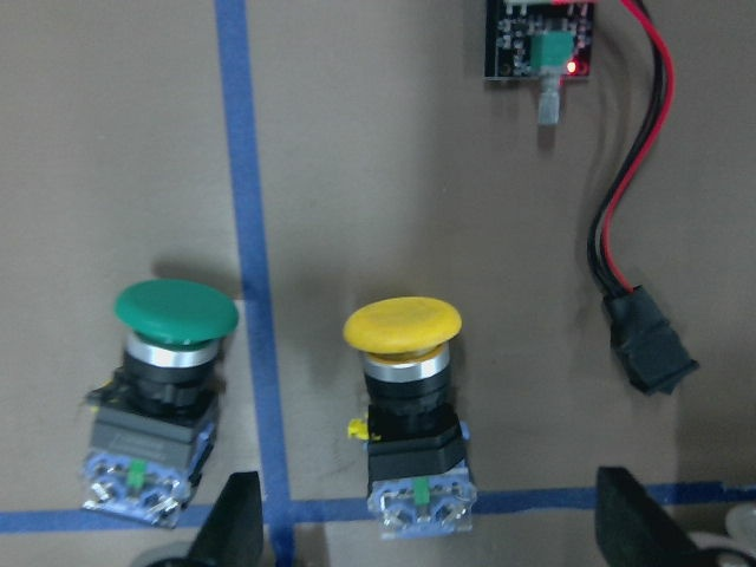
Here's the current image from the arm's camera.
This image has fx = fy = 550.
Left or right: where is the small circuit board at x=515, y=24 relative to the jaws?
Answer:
right
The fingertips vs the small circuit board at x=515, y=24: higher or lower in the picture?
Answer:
The fingertips are lower in the picture.
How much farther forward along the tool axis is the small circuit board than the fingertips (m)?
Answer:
It's 0.03 meters.
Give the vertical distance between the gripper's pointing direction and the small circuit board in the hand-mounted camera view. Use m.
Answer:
You need 0.14 meters up.
